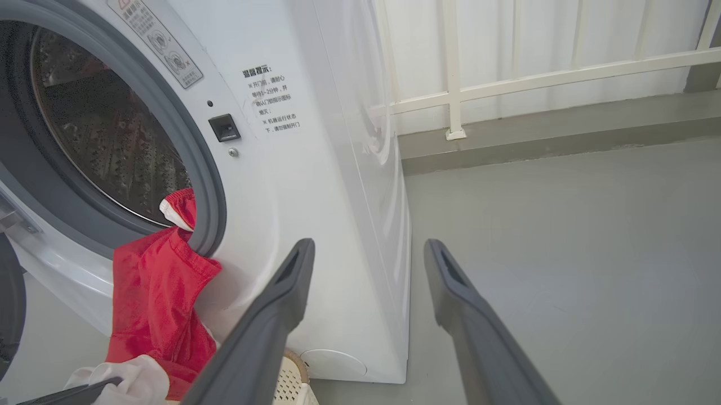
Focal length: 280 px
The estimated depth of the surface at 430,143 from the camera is 105.6 centimeters.
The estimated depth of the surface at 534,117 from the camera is 104.0 centimeters.
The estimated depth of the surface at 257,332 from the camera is 6.5 centimeters.
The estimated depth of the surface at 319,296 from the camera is 31.7 centimeters.
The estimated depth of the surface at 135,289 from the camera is 36.0 centimeters.
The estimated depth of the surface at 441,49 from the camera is 90.1 centimeters.
